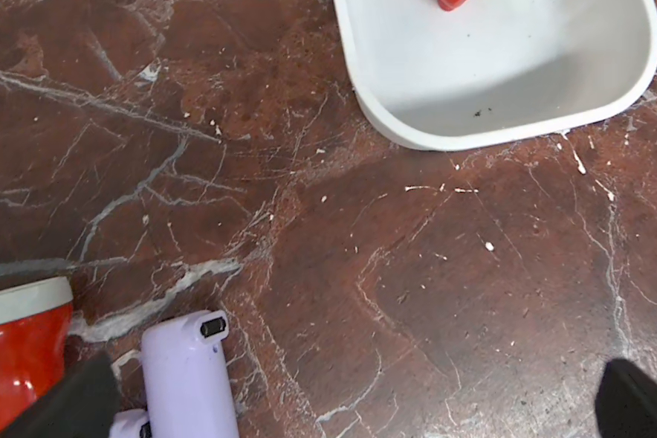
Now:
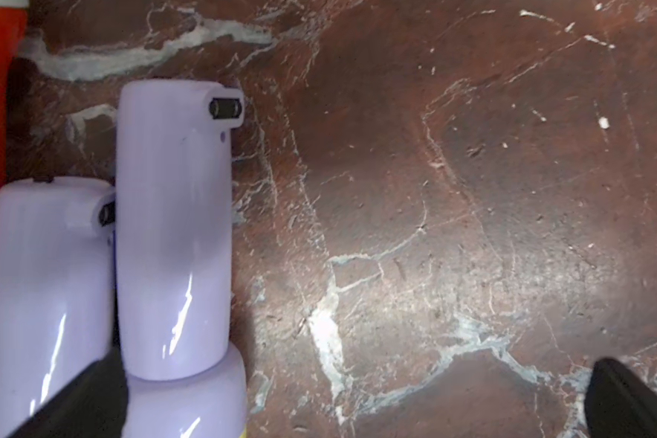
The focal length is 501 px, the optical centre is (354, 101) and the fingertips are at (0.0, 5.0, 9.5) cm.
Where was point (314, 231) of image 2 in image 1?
[301, 400]
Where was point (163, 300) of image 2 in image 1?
out of view
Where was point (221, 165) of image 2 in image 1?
[218, 371]
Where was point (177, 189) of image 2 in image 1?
[190, 401]
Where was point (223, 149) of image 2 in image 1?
[218, 358]
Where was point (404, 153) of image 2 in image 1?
[352, 316]
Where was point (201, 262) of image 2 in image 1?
out of view
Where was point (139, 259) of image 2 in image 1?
out of view
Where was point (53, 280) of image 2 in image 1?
out of view
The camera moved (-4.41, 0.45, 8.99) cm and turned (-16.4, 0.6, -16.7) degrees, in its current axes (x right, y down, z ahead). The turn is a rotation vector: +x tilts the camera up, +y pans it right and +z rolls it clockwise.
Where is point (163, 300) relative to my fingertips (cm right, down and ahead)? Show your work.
Match in image 1: out of view, so can't triangulate
Depth by eye ≈ 15.5 cm
Right of the camera ≈ -5.9 cm
Down from the camera ≈ 5.7 cm
From the fingertips = (right, down, depth) − fingertips = (-5.9, 5.7, 15.5) − (0.0, 5.0, 9.5) = (-5.9, 0.7, 6.0) cm
Would closing now pinch that exact spot? no
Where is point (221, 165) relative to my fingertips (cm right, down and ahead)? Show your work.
Match in image 1: (218, 371)
Lens distortion: small, but non-square pixels can throw off triangulation
Depth by eye ≈ 16.5 cm
Right of the camera = (x − centre x) × depth ÷ focal length = (221 − 354) × 16.5 ÷ 501 = -4.4 cm
Down from the camera = (y − centre y) × depth ÷ focal length = (165 − 101) × 16.5 ÷ 501 = 2.1 cm
From the fingertips = (right, down, depth) − fingertips = (-4.4, 2.1, 16.5) − (0.0, 5.0, 9.5) = (-4.4, -2.9, 7.0) cm
Would closing now pinch that exact spot? no
